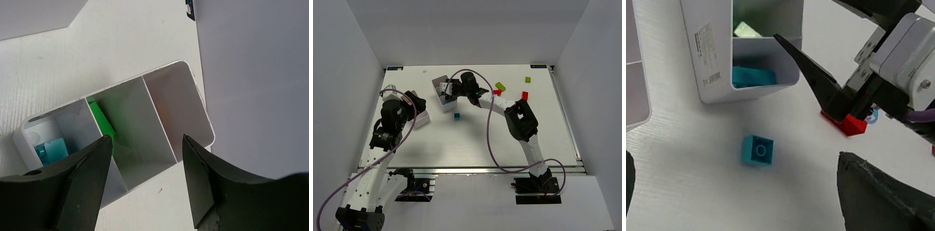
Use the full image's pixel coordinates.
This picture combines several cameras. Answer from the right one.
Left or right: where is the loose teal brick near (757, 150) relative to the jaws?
right
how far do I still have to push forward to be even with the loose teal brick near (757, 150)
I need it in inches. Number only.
6.8
